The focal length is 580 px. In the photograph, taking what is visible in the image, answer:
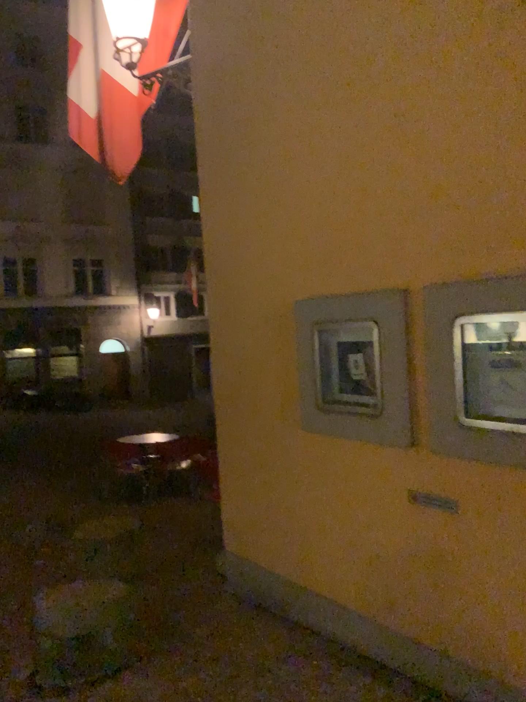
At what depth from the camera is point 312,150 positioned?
3006 mm

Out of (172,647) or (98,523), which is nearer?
(172,647)

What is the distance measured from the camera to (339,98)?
2824mm

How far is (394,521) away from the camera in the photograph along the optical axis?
2717 mm

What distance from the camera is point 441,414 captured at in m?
2.42

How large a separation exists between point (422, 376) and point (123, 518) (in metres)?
3.05

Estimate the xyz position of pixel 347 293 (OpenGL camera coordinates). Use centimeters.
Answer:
(42, 24, -285)

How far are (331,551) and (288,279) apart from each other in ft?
4.82

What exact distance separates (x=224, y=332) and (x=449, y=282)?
1674mm

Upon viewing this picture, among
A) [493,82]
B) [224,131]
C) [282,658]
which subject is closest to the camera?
[493,82]

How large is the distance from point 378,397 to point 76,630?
192 centimetres

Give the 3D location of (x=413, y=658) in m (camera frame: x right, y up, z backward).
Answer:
(0.69, -1.44, -2.67)

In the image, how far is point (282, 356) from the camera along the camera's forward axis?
3.30m

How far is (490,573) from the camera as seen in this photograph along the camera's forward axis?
7.66ft

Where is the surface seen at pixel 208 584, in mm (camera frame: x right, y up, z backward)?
(-370, -1660, -4031)

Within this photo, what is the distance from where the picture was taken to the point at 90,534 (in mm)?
4410

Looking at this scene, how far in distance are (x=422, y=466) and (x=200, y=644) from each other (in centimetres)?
161

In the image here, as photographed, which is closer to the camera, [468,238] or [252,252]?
[468,238]

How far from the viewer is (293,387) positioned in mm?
3238

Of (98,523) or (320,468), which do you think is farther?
(98,523)

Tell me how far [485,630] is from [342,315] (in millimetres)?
1479

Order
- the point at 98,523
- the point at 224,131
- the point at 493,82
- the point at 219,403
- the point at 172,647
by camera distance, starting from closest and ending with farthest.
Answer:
1. the point at 493,82
2. the point at 172,647
3. the point at 224,131
4. the point at 219,403
5. the point at 98,523

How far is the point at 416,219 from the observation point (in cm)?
251
